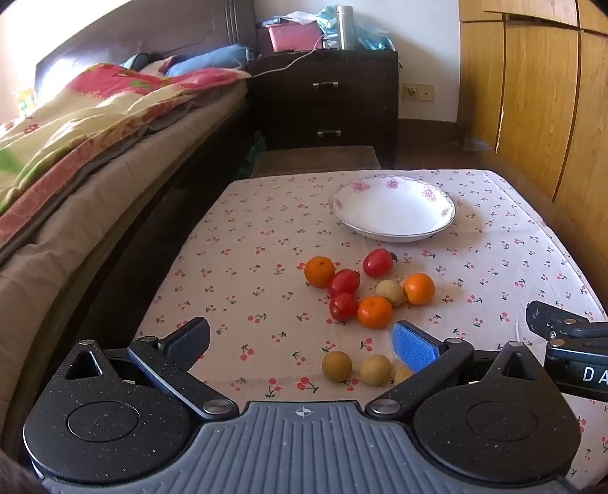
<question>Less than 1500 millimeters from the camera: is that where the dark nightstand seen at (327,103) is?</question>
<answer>yes</answer>
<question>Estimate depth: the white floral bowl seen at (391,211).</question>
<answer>Close to 416 millimeters.</answer>
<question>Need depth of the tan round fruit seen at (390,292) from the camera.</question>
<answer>Maybe 276 millimeters.</answer>
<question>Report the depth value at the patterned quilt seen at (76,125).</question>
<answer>Estimated at 278 millimeters.</answer>
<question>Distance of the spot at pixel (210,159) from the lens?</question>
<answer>Depth: 590 millimeters.</answer>
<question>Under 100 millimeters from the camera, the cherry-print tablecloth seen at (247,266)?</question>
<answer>no</answer>
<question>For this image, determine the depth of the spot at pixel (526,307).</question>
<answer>252 millimeters from the camera.</answer>
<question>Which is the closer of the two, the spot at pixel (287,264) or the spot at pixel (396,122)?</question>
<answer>That would be the spot at pixel (287,264).</answer>
